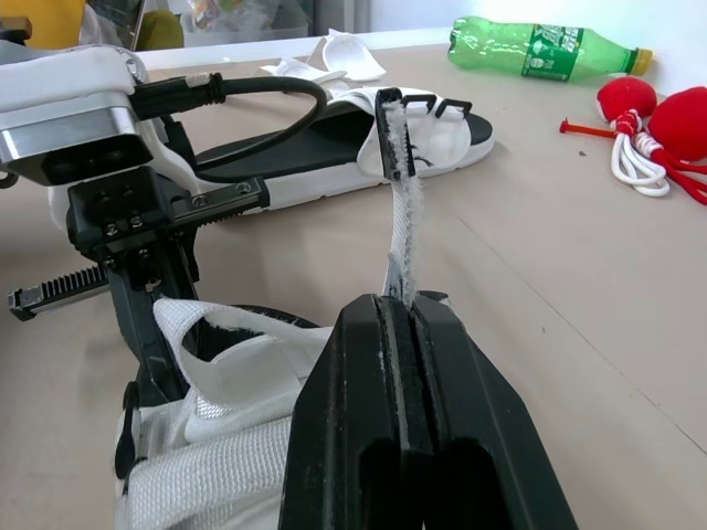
**Question:** The spot at x=134, y=424 nearer to the lens than the spot at x=150, y=114? Reply YES or NO.
**Answer:** YES

**Question:** What depth would a depth sensor at the camera report for the spot at x=213, y=460?
**Answer:** about 10.8 cm

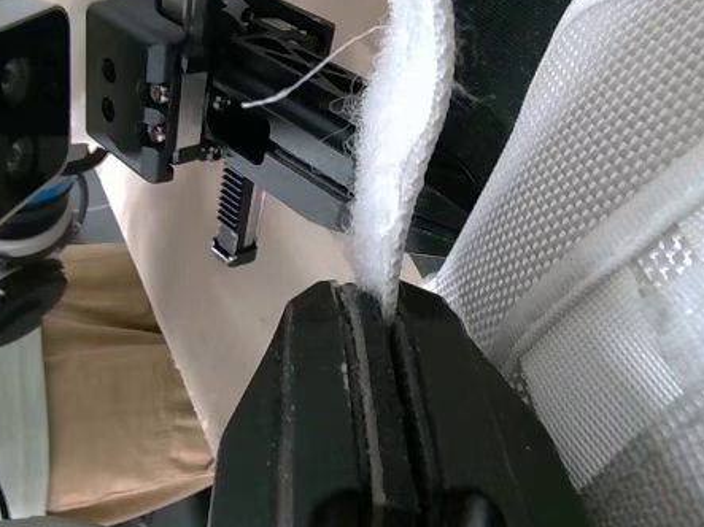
**Question:** The spot at x=512, y=426 nearer to the lens than the spot at x=43, y=445? Reply YES or NO.
**Answer:** YES

**Question:** What depth would a depth sensor at the camera report for the spot at x=633, y=524?
**Answer:** about 7.3 cm

